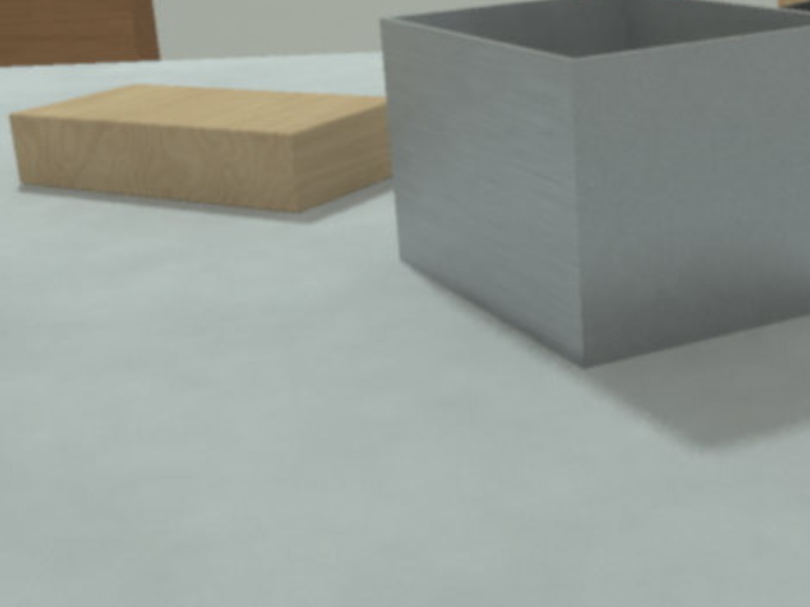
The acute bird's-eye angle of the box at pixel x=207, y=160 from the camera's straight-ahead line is 54 deg.
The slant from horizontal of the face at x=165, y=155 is 90 deg.
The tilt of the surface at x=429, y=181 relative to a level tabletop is 90 deg.
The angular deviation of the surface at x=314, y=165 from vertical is 0 deg.
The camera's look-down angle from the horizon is 18 deg.
